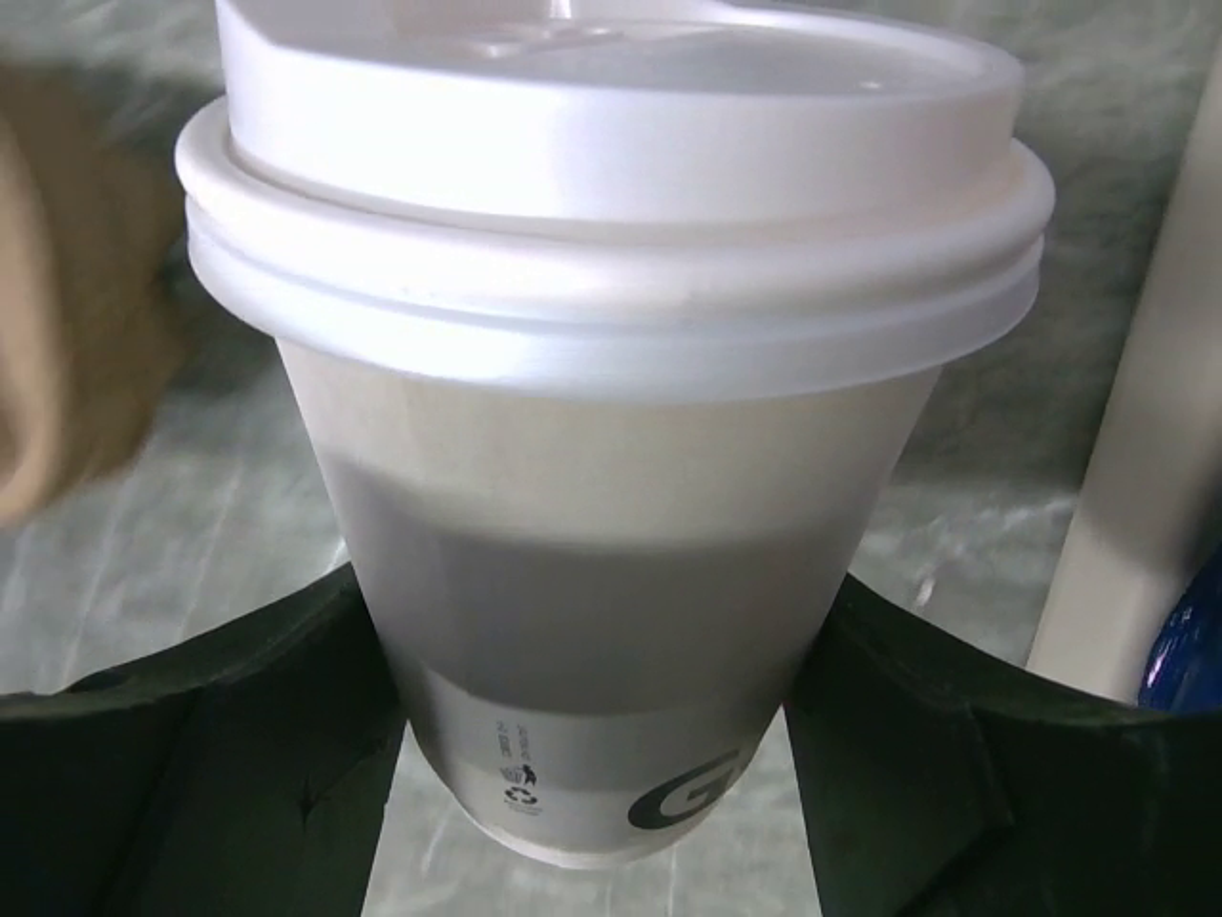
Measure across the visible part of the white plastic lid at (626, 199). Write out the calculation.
Physical size: about 7.1 cm
Edges: (191, 199), (1051, 199)
Size in pixels = 1051 - 191 = 860 px
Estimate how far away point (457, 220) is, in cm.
5.1
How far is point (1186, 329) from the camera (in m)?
0.163
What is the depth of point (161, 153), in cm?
20.6
